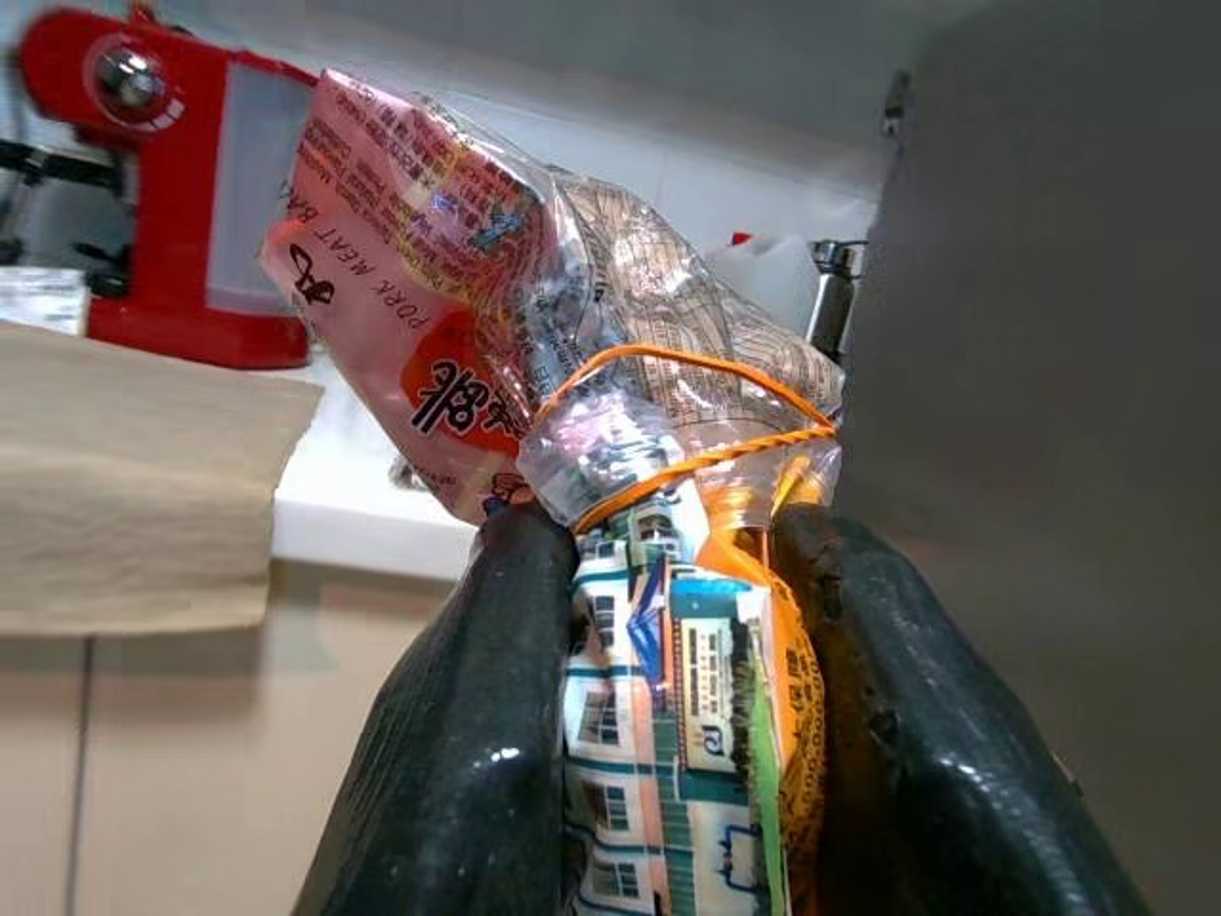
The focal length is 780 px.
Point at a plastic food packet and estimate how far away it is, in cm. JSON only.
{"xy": [519, 319], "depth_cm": 9.8}
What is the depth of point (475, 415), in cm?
10.9
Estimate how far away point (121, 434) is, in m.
0.43
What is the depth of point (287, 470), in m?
0.45
